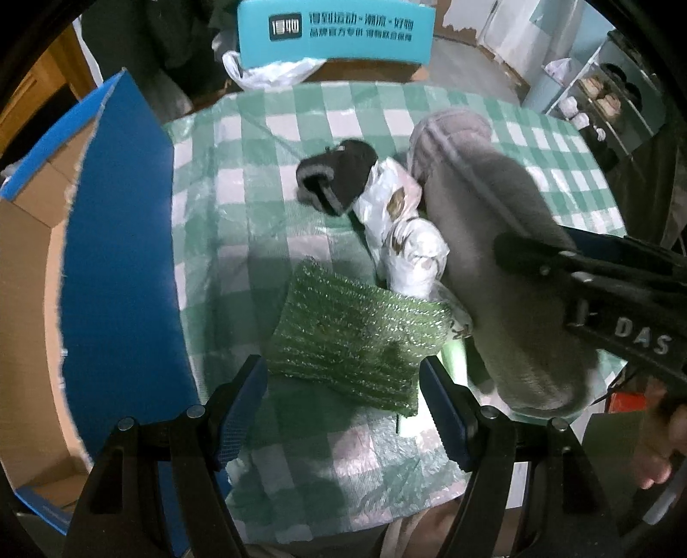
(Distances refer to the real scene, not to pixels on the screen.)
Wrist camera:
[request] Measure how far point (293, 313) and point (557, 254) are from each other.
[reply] 0.15 m.
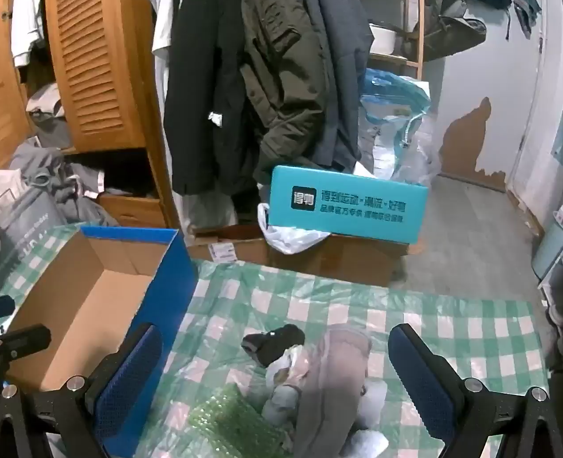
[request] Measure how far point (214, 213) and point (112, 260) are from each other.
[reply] 0.50 m.
